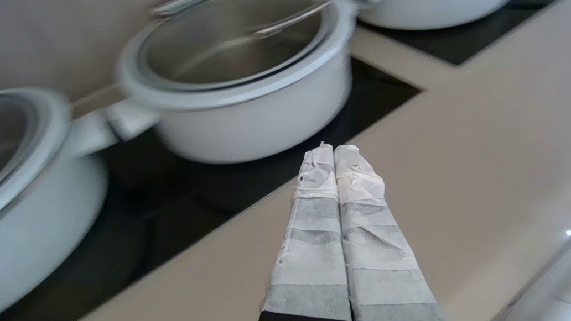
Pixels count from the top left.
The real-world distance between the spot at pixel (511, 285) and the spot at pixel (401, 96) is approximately 312 mm.
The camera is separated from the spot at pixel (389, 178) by 441 mm.
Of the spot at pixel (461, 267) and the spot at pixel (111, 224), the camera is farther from the spot at pixel (111, 224).
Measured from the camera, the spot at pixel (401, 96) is 544 mm away.
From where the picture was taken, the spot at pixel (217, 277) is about 392 mm away.
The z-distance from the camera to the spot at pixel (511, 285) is 320 mm.
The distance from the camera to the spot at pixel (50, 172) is 418 mm.
